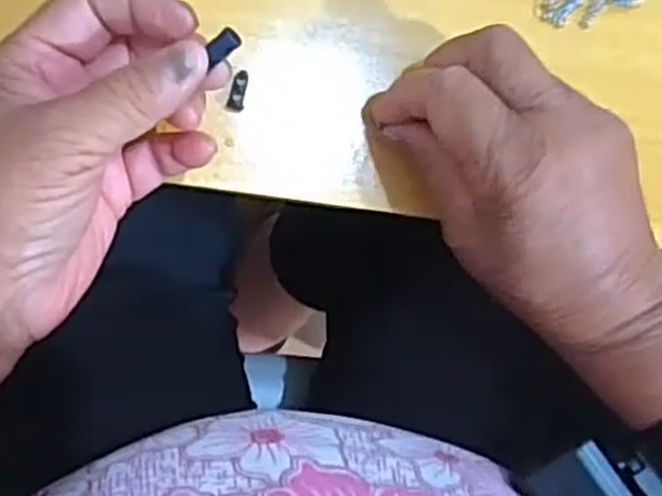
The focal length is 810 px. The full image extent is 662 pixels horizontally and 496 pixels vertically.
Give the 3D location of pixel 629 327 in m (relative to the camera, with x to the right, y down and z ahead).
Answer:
(0.105, 0.027, 0.310)

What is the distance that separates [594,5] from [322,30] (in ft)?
0.412

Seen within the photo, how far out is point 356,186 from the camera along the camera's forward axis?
1.127 feet

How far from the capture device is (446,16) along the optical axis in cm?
35.3

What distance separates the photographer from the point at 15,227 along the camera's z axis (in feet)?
0.774

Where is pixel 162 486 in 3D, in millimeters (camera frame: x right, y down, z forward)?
(-57, 80, 280)

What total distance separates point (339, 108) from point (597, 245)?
0.113 metres

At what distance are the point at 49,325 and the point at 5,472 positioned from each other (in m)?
0.068

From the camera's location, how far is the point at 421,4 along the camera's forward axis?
0.351 m

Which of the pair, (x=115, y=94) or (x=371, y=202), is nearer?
(x=115, y=94)

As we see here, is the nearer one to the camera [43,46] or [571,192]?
[43,46]

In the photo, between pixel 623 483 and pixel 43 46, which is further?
pixel 623 483

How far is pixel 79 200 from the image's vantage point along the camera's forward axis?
24.9 cm

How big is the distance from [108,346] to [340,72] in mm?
150

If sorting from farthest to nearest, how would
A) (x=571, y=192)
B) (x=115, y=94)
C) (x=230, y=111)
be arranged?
1. (x=230, y=111)
2. (x=571, y=192)
3. (x=115, y=94)

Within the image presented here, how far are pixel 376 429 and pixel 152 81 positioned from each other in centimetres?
16.7

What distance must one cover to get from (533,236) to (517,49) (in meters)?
0.068

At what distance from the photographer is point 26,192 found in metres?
0.236

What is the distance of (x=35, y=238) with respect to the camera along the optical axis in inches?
9.49

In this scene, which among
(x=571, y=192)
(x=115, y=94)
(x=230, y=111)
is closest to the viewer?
(x=115, y=94)

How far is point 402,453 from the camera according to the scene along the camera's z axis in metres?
0.318

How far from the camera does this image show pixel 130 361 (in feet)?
1.102

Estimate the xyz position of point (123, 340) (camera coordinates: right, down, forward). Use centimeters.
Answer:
(-8.6, 3.8, 33.4)
